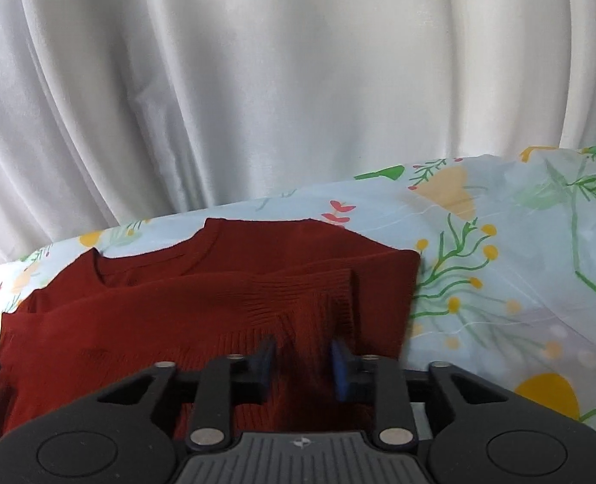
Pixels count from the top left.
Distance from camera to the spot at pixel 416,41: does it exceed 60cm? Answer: No
